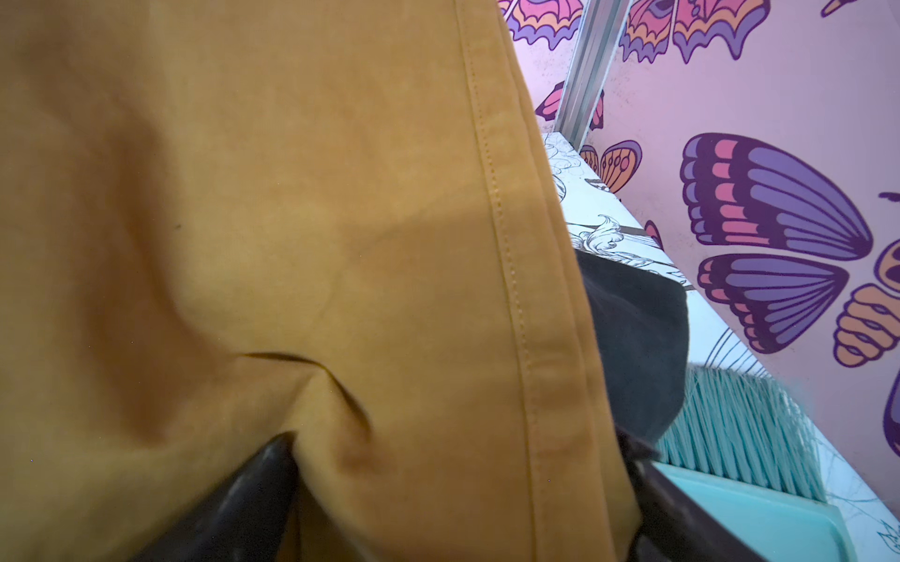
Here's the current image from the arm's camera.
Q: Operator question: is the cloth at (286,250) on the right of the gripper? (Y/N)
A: N
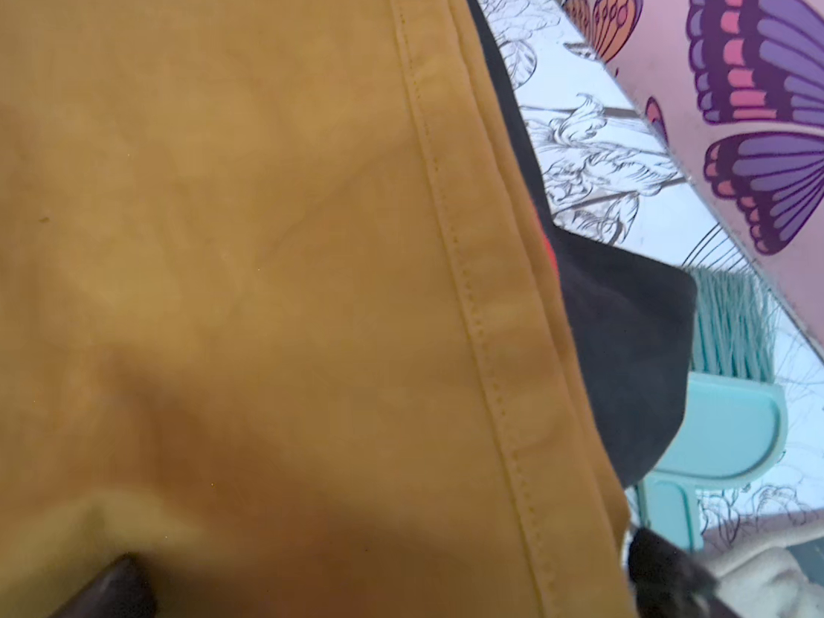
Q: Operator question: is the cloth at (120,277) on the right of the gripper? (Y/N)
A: N
